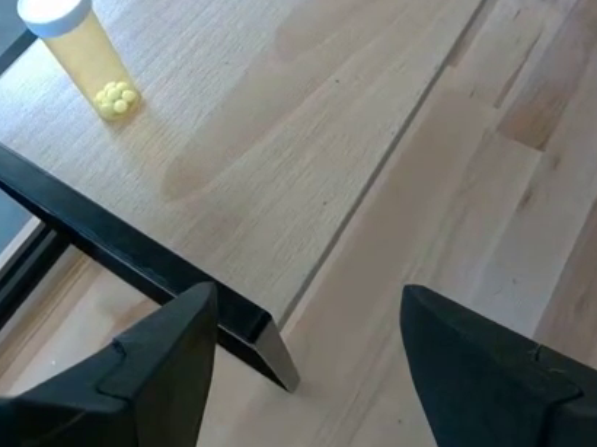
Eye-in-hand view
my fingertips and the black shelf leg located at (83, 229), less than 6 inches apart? yes
